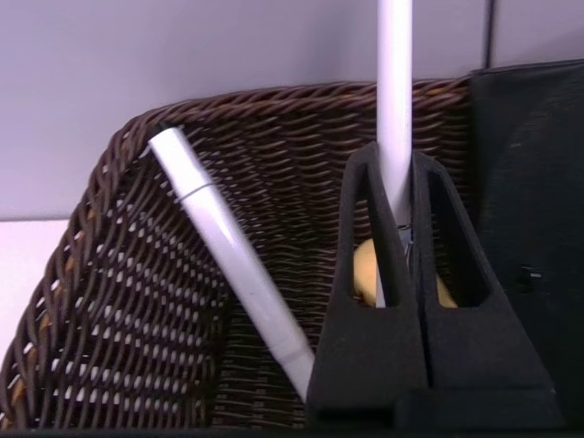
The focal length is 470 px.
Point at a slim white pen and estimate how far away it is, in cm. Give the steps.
Pixel: (201, 200)
Edge pixels: (223, 272), (255, 252)
Apparent size = sqrt((255 - 223)**2 + (272 - 252)**2) = 38 px
Real size ~ 1.6 cm
Distance = focal length * real size / apparent size = 470 * 1.6 / 38 = 19.8 cm
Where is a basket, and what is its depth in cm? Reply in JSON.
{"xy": [136, 353], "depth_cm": 20.7}
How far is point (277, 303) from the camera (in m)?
0.216
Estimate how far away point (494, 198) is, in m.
0.180
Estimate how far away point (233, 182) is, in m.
0.257
